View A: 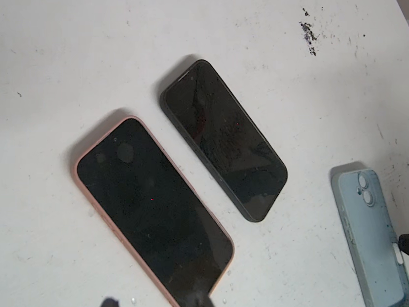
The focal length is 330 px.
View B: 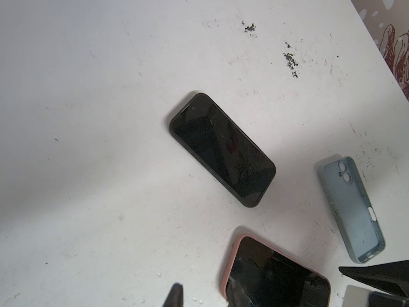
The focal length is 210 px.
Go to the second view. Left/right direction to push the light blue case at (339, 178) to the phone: left.
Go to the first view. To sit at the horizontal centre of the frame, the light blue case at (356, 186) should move left.
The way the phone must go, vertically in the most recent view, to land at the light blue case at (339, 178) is down.
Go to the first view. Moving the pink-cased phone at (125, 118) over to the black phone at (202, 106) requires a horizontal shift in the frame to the right.
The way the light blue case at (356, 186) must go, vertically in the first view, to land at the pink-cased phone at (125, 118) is up.
